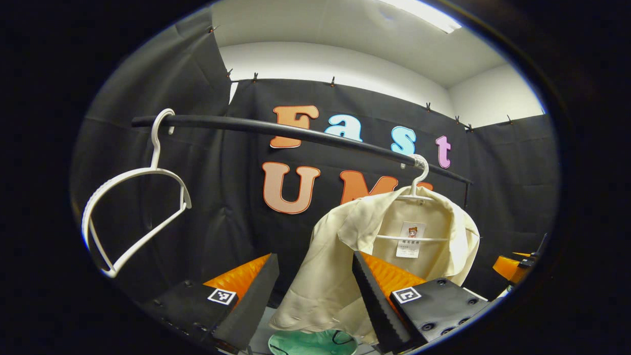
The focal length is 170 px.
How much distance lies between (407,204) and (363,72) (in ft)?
4.703

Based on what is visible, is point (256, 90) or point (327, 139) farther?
point (256, 90)

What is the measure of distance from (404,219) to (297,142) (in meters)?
0.779

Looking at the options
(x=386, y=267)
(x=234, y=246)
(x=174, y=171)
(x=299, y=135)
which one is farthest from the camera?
(x=234, y=246)

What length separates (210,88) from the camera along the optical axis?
2.168 ft

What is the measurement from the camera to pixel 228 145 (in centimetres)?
88.7

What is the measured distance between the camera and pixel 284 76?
1.054m

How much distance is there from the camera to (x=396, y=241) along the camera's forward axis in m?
0.278

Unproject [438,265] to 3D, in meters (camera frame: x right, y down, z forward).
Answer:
(0.255, 0.204, 0.215)

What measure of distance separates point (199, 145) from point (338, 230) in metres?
0.802

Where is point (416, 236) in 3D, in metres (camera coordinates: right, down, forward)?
(0.206, 0.134, 0.266)

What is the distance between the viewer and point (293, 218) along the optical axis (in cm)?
92.4

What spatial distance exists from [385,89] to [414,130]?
1.582 feet

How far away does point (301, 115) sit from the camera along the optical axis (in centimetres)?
100.1

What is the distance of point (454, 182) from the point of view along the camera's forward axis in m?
0.802

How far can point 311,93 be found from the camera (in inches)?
40.36

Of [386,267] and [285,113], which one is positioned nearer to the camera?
[386,267]

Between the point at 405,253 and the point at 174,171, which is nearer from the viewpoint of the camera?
the point at 405,253

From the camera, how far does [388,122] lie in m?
0.975

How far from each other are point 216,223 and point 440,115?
1743mm

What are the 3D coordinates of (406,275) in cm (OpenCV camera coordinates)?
(6.6, 8.1, 8.4)

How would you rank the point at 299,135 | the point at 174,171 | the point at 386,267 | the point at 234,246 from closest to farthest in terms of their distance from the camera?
the point at 386,267
the point at 299,135
the point at 174,171
the point at 234,246

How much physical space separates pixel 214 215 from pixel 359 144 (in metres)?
0.925
